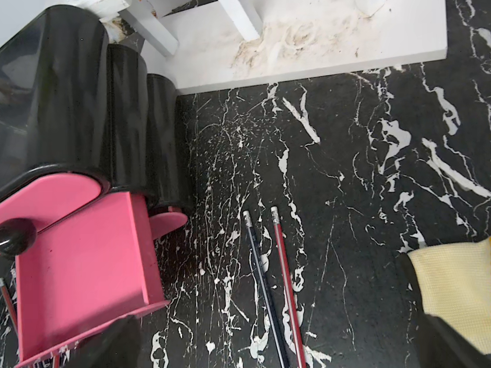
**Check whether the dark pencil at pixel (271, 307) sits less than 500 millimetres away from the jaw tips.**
Yes.

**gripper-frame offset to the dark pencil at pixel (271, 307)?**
9 millimetres left, 167 millimetres down, 145 millimetres forward.

